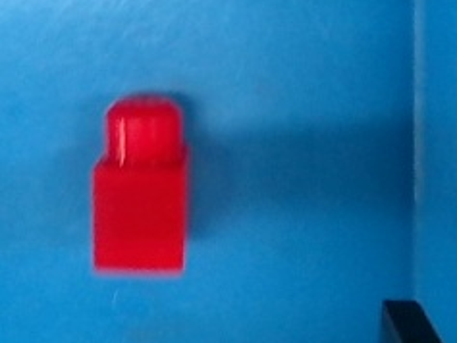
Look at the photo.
the bright red block at (141, 189), width
(Unit: inches) Reply in plain English. 1.3 inches, roughly.
How long is the bright red block at (141, 189), as best you can tell in inches? Reply in plain English. 2.4 inches end to end.
